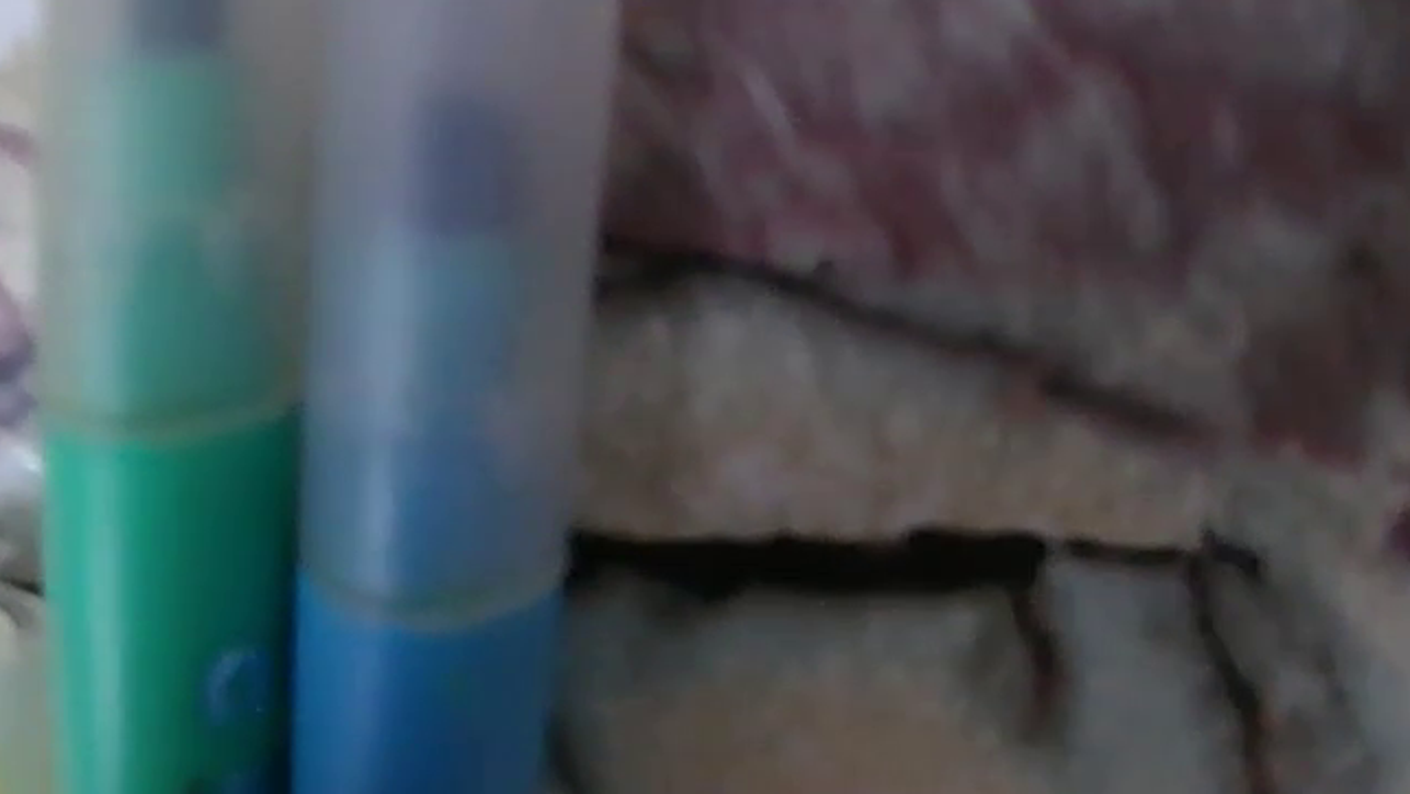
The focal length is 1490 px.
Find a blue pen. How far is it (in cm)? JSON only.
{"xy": [474, 27], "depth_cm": 6.6}
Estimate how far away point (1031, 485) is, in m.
0.081
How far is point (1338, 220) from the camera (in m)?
0.073
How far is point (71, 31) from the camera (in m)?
0.075
